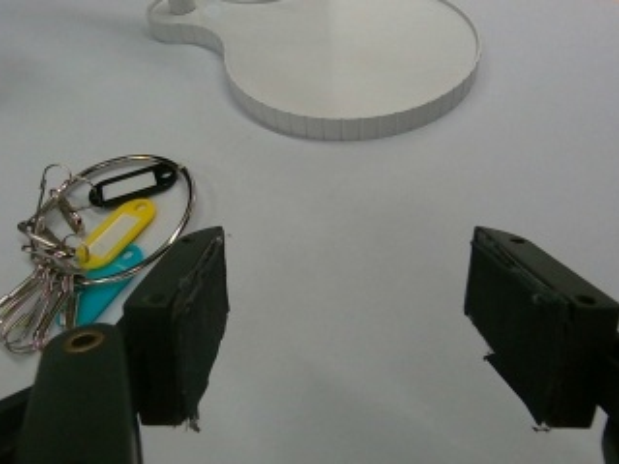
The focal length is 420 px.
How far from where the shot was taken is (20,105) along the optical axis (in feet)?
0.96

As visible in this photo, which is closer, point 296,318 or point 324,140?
point 296,318

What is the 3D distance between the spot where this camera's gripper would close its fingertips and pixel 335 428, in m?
0.08

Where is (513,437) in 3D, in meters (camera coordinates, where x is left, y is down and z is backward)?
(-0.072, 0.073, -0.148)

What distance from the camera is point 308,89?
25.4cm

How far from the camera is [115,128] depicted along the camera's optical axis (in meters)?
0.27

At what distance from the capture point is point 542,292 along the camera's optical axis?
7.3 cm

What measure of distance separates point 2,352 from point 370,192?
18.5 centimetres

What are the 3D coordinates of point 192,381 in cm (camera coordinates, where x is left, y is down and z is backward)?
(2.1, 2.7, -7.4)

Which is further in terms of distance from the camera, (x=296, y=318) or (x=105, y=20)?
(x=105, y=20)

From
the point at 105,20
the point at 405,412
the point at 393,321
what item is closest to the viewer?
the point at 405,412

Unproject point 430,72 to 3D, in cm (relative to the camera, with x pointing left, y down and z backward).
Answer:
(-7.4, -9.8, -25.6)

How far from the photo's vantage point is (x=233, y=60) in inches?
11.03

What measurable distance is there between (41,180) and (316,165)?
0.528ft

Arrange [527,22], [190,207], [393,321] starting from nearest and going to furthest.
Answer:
[393,321], [190,207], [527,22]

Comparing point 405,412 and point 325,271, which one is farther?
point 325,271

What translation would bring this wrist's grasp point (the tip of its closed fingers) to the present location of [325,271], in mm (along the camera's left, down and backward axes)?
(2, 12, -81)

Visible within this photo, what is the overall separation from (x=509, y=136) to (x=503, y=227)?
0.214 ft

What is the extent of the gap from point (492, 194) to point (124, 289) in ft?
0.60

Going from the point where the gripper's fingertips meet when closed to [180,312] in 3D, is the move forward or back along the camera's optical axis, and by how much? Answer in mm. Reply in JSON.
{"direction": "back", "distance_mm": 42}

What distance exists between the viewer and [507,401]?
6.09 inches

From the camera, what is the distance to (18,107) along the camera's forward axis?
0.29 meters

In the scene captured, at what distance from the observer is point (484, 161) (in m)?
0.23

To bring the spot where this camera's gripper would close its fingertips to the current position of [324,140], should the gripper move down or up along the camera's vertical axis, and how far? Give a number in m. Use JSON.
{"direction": "up", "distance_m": 0.060}

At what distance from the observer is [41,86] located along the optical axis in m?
0.30

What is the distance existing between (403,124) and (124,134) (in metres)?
0.17

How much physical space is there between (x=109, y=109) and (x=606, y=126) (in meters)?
0.30
